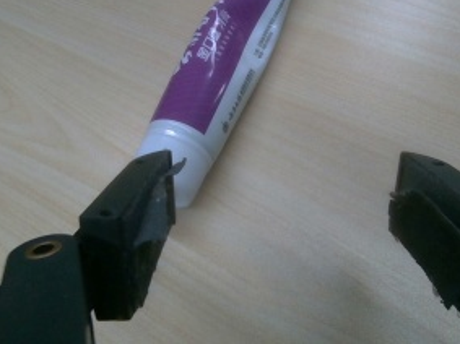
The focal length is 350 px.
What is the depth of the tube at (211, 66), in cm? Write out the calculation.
True size ≈ 3.4 cm
Opposite edges: (184, 52), (252, 87)
Size in the image = sqrt((252 - 184)^2 + (87 - 52)^2) = 76 px
Depth = focal length * true size / size in the image = 350 * 3.4 / 76 = 15.7 cm
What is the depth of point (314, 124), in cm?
16.6
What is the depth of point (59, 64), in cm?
20.0
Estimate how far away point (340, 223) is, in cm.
14.0
